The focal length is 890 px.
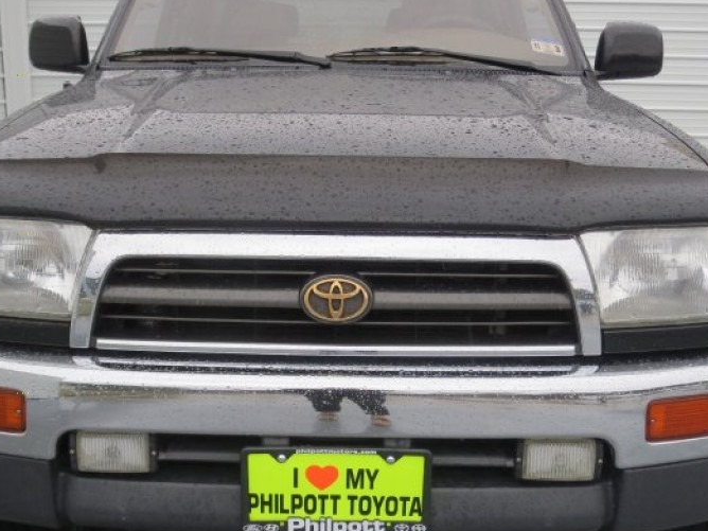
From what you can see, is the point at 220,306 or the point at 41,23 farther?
the point at 41,23

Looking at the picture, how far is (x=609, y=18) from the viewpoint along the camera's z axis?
760cm

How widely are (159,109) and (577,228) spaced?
962 mm

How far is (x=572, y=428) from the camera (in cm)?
156

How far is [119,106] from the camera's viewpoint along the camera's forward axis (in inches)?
80.5

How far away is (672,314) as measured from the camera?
1.64 metres

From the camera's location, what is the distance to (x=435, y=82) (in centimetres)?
227

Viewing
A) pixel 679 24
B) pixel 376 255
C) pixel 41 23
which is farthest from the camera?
pixel 679 24

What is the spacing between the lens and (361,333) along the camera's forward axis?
1.61 metres

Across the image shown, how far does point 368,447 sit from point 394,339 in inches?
7.8

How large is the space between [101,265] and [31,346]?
215 mm

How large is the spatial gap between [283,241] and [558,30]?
5.24 feet

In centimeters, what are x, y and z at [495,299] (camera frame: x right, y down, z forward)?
(25, 6, 158)

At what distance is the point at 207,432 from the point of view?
1.55 meters

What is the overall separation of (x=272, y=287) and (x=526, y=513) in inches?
24.2

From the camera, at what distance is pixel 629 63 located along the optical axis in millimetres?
2833

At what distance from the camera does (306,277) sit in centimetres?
158

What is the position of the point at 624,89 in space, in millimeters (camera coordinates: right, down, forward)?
(2350, -1527, 7723)

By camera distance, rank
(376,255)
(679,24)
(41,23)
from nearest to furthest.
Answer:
1. (376,255)
2. (41,23)
3. (679,24)

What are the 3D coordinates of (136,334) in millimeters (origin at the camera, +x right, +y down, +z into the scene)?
(-397, 125, 1612)

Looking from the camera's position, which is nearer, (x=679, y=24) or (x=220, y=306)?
(x=220, y=306)

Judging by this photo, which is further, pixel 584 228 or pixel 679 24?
pixel 679 24

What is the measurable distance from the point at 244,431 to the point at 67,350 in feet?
1.19
